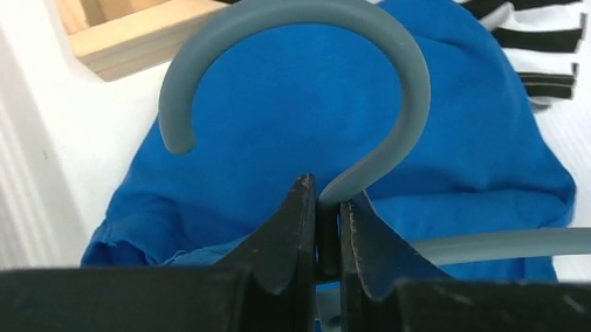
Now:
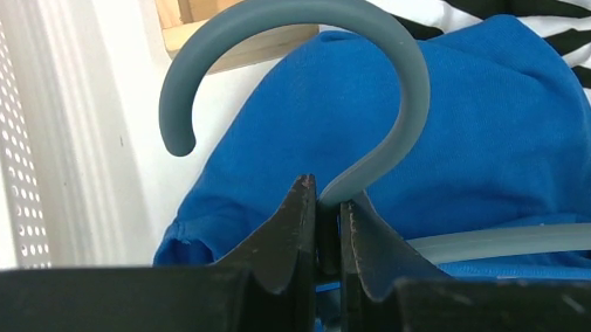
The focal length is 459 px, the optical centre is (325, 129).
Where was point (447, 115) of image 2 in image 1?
[371, 92]
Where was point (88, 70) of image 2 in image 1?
out of view
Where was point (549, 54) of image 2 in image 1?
[466, 20]
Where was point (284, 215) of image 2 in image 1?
on the gripper
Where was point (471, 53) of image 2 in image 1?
hidden
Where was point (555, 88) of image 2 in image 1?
[474, 53]
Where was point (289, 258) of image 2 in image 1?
on the gripper
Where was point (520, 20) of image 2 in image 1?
out of view
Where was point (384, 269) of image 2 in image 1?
on the gripper
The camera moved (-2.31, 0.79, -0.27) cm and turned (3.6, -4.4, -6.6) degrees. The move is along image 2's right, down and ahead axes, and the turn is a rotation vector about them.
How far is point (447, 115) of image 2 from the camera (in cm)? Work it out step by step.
Match in image 1: (371, 92)
Lens distortion: small
Corrected for the turn = (371, 92) rotated by (-3.6, 4.4, 6.6) degrees = (409, 128)
Disparity in x = 409 - 447 = -38 px
Pixels from centre = 409 - 325 = 84 px
Depth = (focal length * move right - pixels from centre * move ahead) / disparity = (459 * (-2.31) - 84 * (-0.27)) / (-38) = (-1060.29 - (-22.68)) / (-38) = -1037.61 / (-38) = 27.3 cm
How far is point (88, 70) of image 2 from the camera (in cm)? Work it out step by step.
Match in image 1: out of view, so can't triangulate
Depth by eye ~ 33.4 cm
